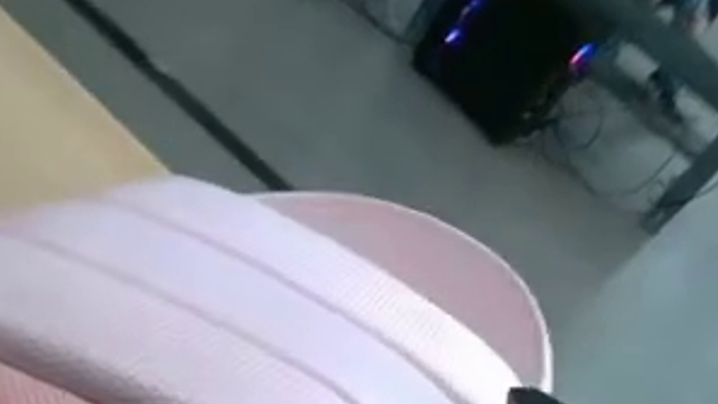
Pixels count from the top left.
range offset the spot at pixel (x=588, y=347) behind the spot at pixel (x=298, y=361) (m): 2.02
the spot at pixel (x=424, y=202) distance from viewpoint (m): 2.27
direct distance the spot at pixel (x=424, y=202)–the spot at pixel (x=85, y=313) (m): 2.20
the spot at pixel (x=656, y=276) minus the spot at pixel (x=85, y=313) depth (m): 2.50
distance camera to the spot at pixel (x=583, y=301) (m): 2.27
est. distance the spot at pixel (x=298, y=361) to the spot at pixel (x=588, y=347) (m): 2.15
d(the spot at pixel (x=656, y=276), the spot at pixel (x=583, y=301)) (m): 0.46
the spot at pixel (x=175, y=100) distance from lens (m): 2.08
